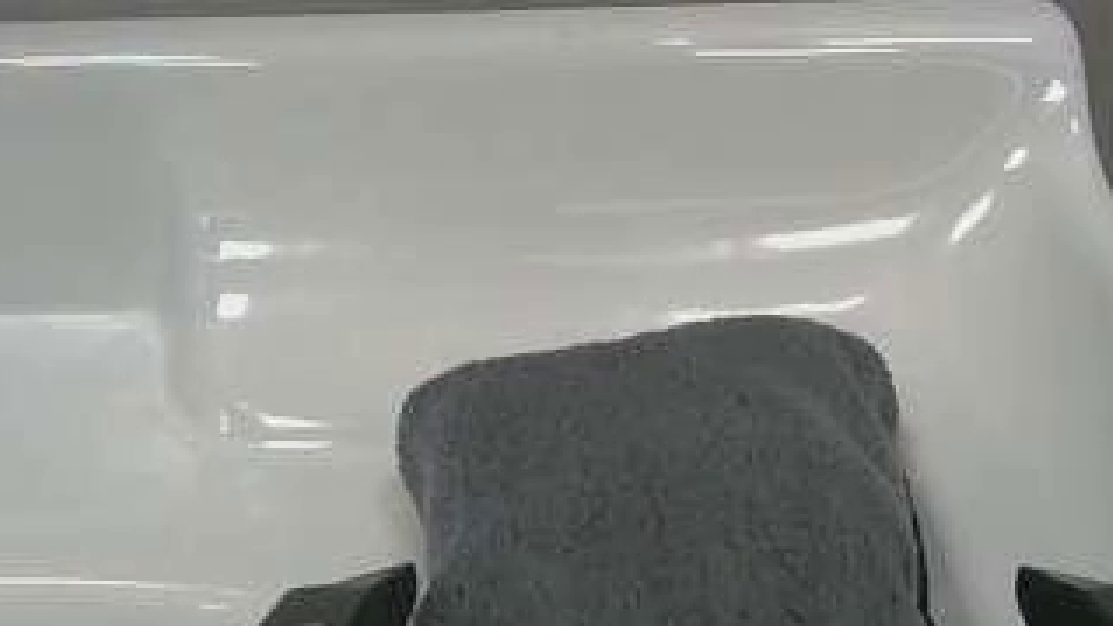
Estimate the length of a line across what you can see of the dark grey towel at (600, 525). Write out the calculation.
Real size ≈ 8.0 cm
Endpoints: (427, 532), (910, 513)
Size in the image = √((910 − 427)² + (532 − 513)²) = 483 px
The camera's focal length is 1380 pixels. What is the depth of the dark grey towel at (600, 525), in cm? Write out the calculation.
Distance from the camera = focal length × real size / size in the image = 1380 × 8.0 / 483 = 22.9 cm
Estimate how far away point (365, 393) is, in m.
0.311
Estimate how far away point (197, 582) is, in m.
0.278
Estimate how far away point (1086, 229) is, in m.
0.302
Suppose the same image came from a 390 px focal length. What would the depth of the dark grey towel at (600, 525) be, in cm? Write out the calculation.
Distance from the camera = focal length × real size / size in the image = 390 × 8.0 / 483 = 6.5 cm
